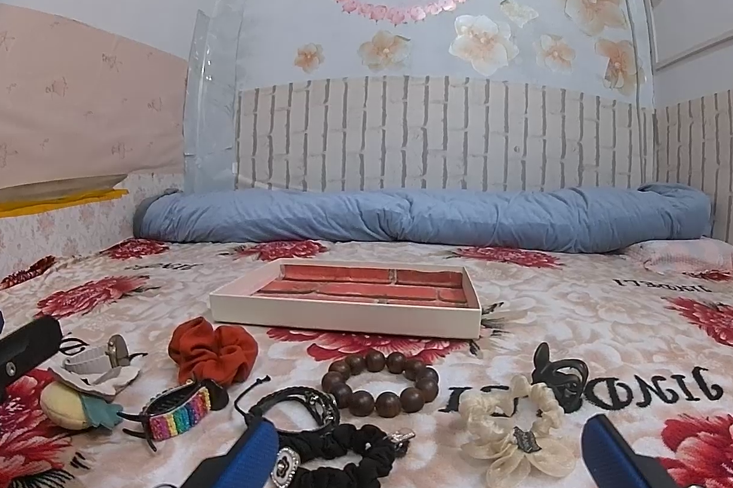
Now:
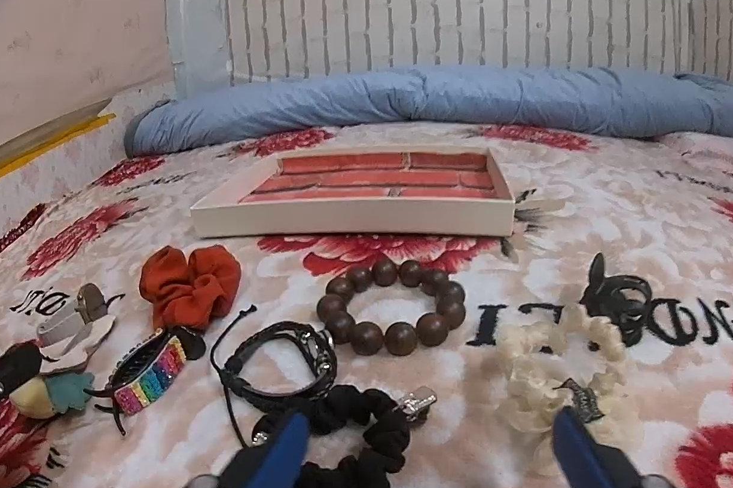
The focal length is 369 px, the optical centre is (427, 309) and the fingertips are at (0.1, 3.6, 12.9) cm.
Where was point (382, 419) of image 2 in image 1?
[375, 444]
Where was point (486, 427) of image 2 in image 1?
[452, 460]
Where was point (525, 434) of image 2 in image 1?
[480, 462]
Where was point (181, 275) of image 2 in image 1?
[209, 343]
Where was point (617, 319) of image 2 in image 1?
[559, 391]
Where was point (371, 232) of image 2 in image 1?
[363, 332]
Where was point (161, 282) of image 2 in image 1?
[192, 345]
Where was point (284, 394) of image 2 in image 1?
[299, 431]
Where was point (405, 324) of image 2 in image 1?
[391, 393]
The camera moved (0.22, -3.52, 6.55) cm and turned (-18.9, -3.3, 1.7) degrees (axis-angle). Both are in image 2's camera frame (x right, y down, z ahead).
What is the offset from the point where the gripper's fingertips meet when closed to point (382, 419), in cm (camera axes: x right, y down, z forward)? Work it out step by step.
Match in image 1: (375, 444)
Lens distortion: small
With the camera's turn undone = (375, 444) rotated by (18.9, 3.3, -1.7) degrees = (401, 317)
Disparity in y = 317 - 419 = -102 px
Pixels from centre = 317 - 309 = 8 px
Depth = (focal length * move down - pixels from centre * move ahead) / disparity = (369 * (-3.52) - 8 * 6.55) / (-102) = (-1298.88 - 52.4) / (-102) = -1351.28 / (-102) = 13.2 cm
Right of the camera ~ -1.7 cm
Down from the camera ~ 4.1 cm
Offset = (right, down, depth) - fingertips = (-1.7, 4.1, 13.2) - (0.1, 3.6, 12.9) = (-1.8, 0.5, 0.3) cm
Between the fingers? yes
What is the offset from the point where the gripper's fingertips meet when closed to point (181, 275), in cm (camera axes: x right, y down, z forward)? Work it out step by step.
Match in image 1: (209, 343)
Lens distortion: too large to triangulate
Depth ~ 22.5 cm
Right of the camera ~ -18.0 cm
Down from the camera ~ -2.5 cm
Offset = (right, down, depth) - fingertips = (-18.0, -2.5, 22.5) - (0.1, 3.6, 12.9) = (-18.1, -6.1, 9.6) cm
Between the fingers? no
